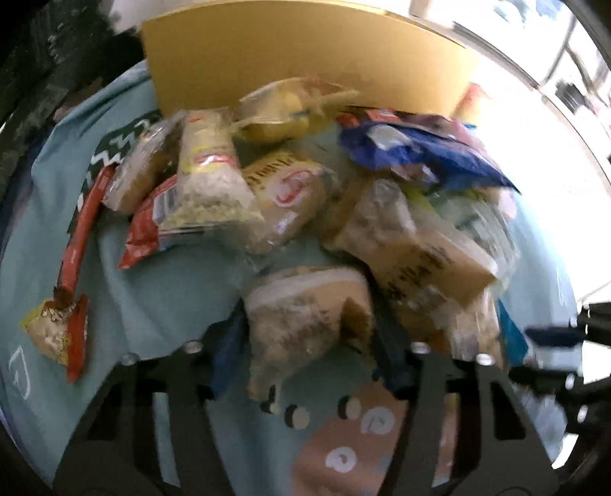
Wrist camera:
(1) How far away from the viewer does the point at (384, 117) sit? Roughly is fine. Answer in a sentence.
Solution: Its depth is about 169 millimetres.
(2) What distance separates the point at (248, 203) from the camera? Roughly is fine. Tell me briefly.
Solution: Roughly 95 millimetres from the viewpoint.
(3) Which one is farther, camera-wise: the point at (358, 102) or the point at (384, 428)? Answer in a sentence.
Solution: The point at (358, 102) is the more distant one.
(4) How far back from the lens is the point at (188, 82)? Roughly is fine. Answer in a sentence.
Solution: It's 138 millimetres away.
